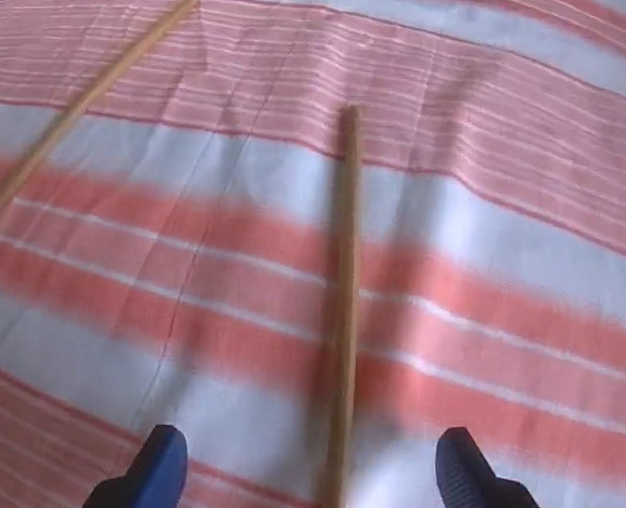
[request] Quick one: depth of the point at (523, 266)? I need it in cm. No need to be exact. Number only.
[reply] 15
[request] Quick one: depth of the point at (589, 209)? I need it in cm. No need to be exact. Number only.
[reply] 16
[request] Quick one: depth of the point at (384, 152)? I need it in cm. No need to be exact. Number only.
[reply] 17
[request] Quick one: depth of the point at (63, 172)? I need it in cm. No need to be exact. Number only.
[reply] 17
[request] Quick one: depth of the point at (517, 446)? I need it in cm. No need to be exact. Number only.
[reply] 12
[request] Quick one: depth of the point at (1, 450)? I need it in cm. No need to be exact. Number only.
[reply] 13
